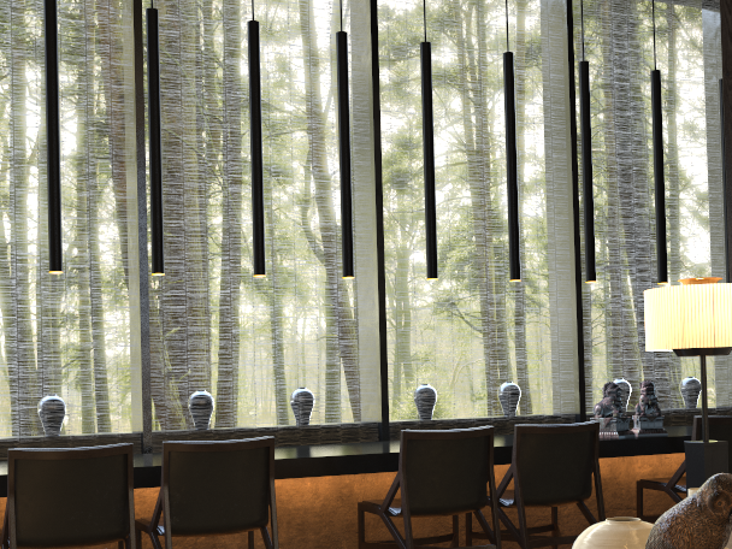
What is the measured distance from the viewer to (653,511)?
6000 millimetres

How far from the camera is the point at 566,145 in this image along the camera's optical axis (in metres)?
7.54

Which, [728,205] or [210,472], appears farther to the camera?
[210,472]

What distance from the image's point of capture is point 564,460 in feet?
16.1

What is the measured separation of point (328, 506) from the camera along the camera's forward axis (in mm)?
5250

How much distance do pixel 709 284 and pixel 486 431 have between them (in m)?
1.57

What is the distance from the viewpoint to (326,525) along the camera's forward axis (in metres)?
5.24

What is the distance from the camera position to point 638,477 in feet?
19.6

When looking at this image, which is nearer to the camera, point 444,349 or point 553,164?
point 553,164

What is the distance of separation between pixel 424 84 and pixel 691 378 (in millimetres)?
3480

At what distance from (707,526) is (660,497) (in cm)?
430

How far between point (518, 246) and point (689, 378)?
2.62 metres

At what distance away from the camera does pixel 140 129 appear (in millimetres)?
6329

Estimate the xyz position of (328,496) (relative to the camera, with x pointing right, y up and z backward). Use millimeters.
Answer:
(-190, -1108, -5256)

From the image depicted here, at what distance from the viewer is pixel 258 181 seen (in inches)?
209

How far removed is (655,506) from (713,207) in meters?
3.12

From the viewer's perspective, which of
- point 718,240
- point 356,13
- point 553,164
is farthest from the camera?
point 718,240

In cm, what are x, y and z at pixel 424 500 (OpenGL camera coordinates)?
(26, -100, -466)

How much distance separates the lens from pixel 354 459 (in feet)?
16.3

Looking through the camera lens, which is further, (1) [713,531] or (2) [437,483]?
(2) [437,483]

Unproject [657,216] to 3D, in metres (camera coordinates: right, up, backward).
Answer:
(1.72, 0.34, -6.27)

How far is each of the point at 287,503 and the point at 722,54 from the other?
2.85 m

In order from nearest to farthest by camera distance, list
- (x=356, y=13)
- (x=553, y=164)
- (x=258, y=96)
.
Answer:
(x=258, y=96) → (x=356, y=13) → (x=553, y=164)
